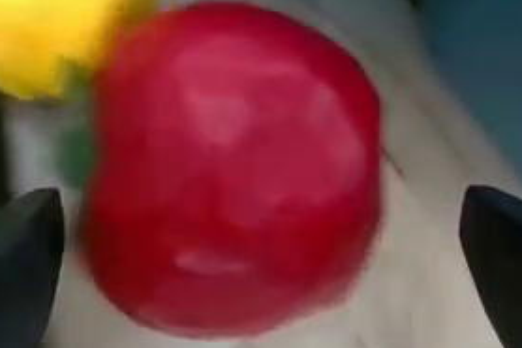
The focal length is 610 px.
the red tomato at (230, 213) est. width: 2.0 in
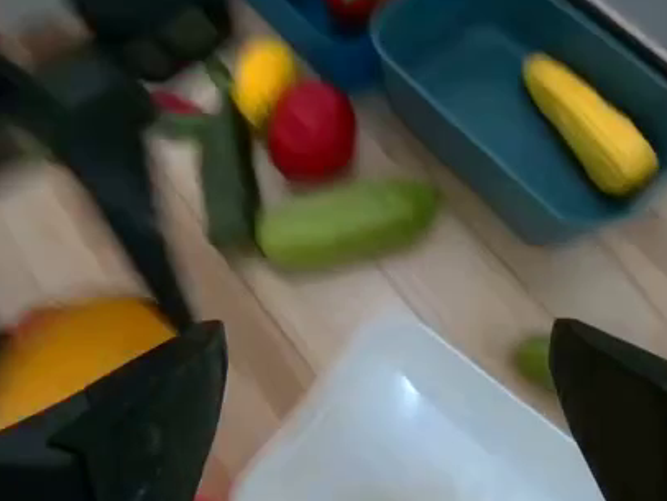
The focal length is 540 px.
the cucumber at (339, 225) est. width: 1.9 in
